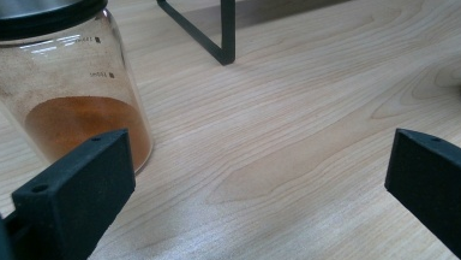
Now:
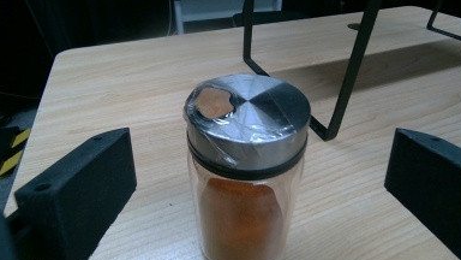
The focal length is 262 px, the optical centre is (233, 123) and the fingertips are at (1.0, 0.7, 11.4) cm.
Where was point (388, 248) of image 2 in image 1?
[262, 150]
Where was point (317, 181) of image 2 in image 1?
[204, 100]
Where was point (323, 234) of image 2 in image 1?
[197, 145]
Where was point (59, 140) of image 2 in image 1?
out of view
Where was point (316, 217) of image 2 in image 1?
[194, 131]
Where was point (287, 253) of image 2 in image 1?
[152, 166]
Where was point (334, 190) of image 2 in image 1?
[220, 106]
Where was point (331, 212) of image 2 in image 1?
[212, 125]
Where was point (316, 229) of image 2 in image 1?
[190, 142]
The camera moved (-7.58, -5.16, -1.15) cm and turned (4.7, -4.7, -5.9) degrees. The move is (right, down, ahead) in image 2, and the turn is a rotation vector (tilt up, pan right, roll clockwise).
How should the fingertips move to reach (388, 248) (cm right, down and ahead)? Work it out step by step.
Same point in image 1: (262, 150)
Lens distortion: small
With the camera's turn undone = (262, 150) rotated by (-4.7, 4.7, 5.9) degrees = (280, 176)
Shift in x = 280 - 388 = -108 px
Pixels from centre = 280 - 233 = 47 px
Depth = (focal length * move right - pixels from centre * move ahead) / shift = (262 * (-7.58) - 47 * (-1.15)) / (-108) = (-1985.96 - (-54.05)) / (-108) = -1931.91 / (-108) = 17.9 cm
Right of the camera ~ 10.7 cm
Down from the camera ~ 8.7 cm
From the fingertips = (right, down, depth) - fingertips = (10.7, 8.7, 17.9) - (1.0, 0.7, 11.4) = (9.7, 8.0, 6.5) cm
Between the fingers? no
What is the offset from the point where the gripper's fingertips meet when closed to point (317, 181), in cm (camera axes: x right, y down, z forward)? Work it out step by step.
Same point in image 1: (204, 100)
Lens distortion: small
With the camera's turn undone = (204, 100) rotated by (-4.7, 4.7, 5.9) degrees = (227, 120)
Shift in x = 227 - 317 = -90 px
Pixels from centre = 227 - 233 = -6 px
Depth = (focal length * move right - pixels from centre * move ahead) / shift = (262 * (-7.58) - (-6) * (-1.15)) / (-90) = (-1985.96 - 6.9) / (-90) = -1992.86 / (-90) = 22.1 cm
Right of the camera = (x - centre x) * depth / focal length = (317 - 233) * 22.1 / 262 = 7.1 cm
Down from the camera = (y - centre y) * depth / focal length = (181 - 123) * 22.1 / 262 = 4.9 cm
From the fingertips = (right, down, depth) - fingertips = (7.1, 4.9, 22.1) - (1.0, 0.7, 11.4) = (6.1, 4.2, 10.7) cm
Between the fingers? no
